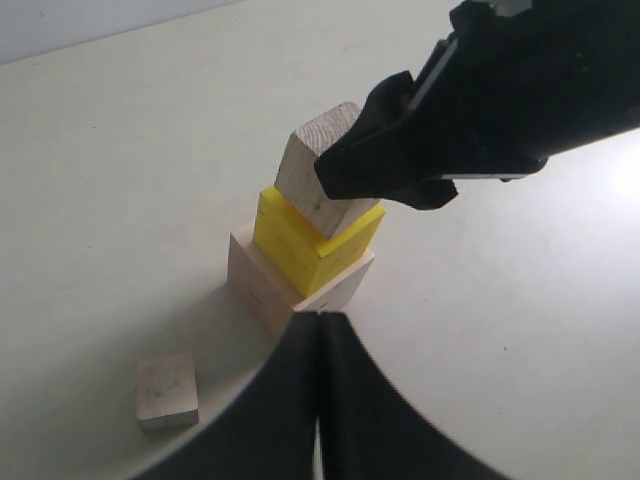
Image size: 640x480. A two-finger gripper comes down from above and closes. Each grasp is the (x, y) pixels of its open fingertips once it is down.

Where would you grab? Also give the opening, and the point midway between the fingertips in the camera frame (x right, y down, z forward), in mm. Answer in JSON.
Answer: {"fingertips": [[125, 406], [212, 389]], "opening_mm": 61, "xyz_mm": [-107, 130, 360]}

